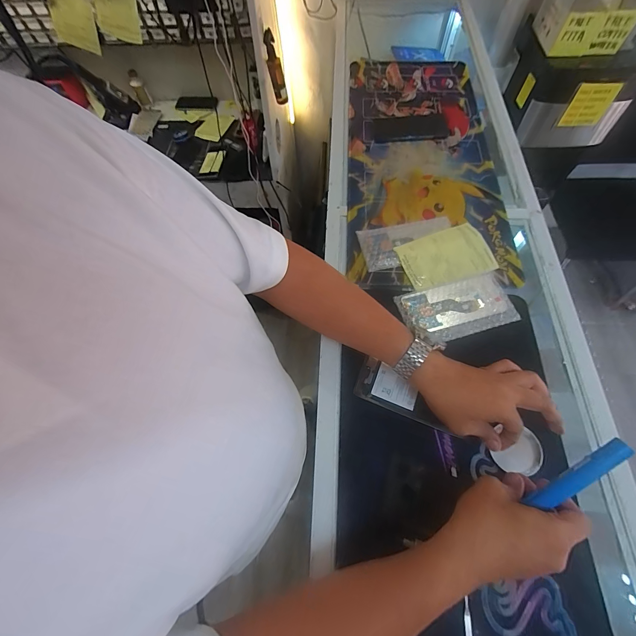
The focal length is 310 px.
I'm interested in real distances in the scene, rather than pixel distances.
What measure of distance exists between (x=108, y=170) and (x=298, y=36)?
126.9 cm

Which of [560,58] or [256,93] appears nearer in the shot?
[560,58]

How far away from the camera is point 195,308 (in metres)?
0.278

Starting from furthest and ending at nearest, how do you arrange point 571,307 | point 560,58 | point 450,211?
point 560,58 > point 450,211 > point 571,307

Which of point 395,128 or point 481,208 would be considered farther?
point 395,128

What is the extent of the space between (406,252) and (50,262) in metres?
0.486

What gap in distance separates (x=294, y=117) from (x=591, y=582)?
154.5 cm

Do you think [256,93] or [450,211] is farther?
[256,93]

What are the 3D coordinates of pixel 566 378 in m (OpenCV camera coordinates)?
(0.391, 0.096, 0.491)

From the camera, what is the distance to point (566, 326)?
0.516 metres

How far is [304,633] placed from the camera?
281mm

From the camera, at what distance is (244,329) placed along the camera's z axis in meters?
0.351

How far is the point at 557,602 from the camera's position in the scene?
352 millimetres

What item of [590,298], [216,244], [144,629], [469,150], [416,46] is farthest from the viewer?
[590,298]

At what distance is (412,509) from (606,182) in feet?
6.828

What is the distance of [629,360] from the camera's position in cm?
166.0

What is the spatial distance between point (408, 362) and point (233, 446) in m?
0.215

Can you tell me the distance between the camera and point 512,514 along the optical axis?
29.4cm

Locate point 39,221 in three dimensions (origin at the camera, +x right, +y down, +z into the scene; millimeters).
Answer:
(-158, -55, 177)

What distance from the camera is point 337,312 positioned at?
391 mm

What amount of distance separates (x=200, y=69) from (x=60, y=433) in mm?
1550

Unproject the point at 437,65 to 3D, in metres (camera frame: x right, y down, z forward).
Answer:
(0.305, -0.647, 0.799)

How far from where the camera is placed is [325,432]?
1.430ft
